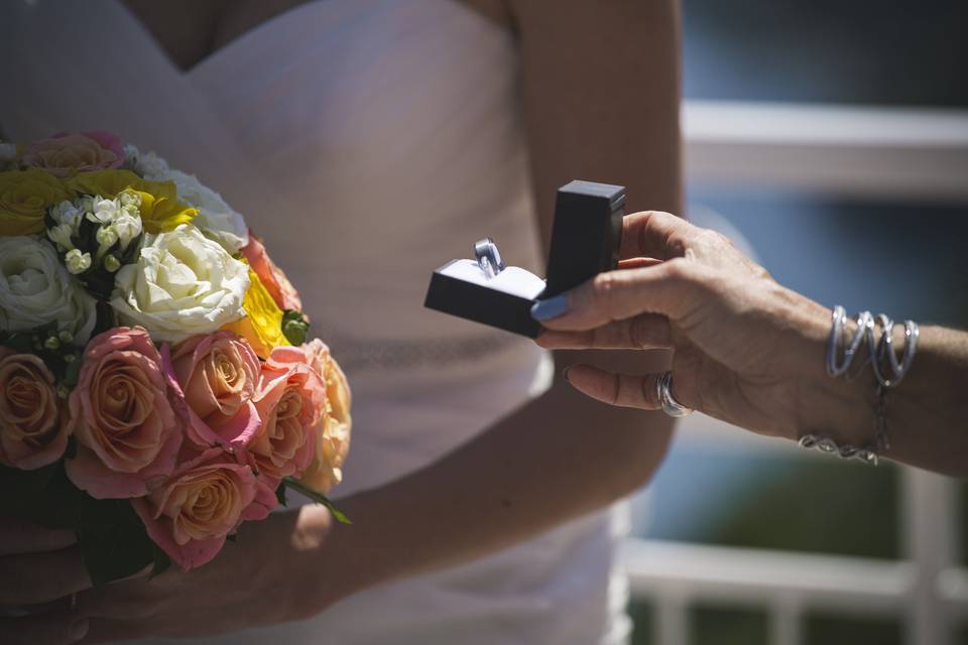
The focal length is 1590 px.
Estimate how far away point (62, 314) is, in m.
0.649
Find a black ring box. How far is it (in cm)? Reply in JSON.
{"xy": [565, 263], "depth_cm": 65.0}
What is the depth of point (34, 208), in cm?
67.5
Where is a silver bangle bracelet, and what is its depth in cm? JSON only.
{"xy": [879, 368], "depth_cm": 62.9}
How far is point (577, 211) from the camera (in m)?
0.651
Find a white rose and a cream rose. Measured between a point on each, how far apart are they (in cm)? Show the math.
White rose: at (180, 286), depth: about 65.4 cm
Cream rose: at (329, 421), depth: about 73.0 cm
Offset across the image: about 8.1 cm
Depth offset = 73.0 - 65.4 = 7.6 cm
Total distance = sqrt(offset across the image^2 + depth offset^2) = sqrt(8.1^2 + 7.6^2) = 11.1 cm
